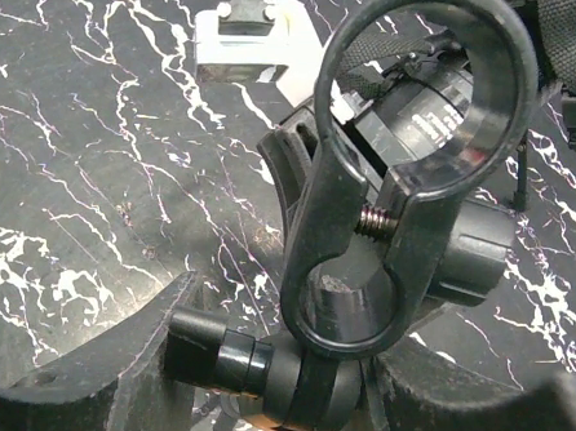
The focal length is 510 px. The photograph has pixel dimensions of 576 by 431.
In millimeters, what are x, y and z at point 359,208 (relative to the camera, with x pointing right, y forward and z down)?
(11, 81, -1)

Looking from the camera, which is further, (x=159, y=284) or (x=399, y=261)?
(x=159, y=284)

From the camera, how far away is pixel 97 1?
47.2 centimetres

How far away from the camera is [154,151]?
437 mm

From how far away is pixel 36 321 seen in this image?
0.366 m

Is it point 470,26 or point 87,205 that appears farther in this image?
point 87,205

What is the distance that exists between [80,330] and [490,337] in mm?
354

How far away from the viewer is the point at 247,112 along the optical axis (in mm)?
475

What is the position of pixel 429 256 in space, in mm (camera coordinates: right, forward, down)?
(23, 81, 7)

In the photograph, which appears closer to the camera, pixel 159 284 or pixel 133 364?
pixel 133 364

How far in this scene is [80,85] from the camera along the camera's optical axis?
43.9cm

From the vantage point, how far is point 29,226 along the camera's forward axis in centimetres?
38.7

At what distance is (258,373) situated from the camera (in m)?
0.096

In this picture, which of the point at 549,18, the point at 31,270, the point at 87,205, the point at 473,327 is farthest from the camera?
the point at 473,327

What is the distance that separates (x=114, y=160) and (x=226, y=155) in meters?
0.097

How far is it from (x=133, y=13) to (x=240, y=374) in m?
0.464

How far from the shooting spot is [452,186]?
7.9 cm

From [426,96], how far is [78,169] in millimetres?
303

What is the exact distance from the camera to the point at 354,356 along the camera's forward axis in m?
0.087

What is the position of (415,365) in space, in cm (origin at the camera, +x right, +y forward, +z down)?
(2.2, 8.9, 2.6)

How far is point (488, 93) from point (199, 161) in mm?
382

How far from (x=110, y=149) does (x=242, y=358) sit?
1.213ft

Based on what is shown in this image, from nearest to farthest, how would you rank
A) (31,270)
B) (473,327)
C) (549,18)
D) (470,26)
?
1. (470,26)
2. (549,18)
3. (31,270)
4. (473,327)
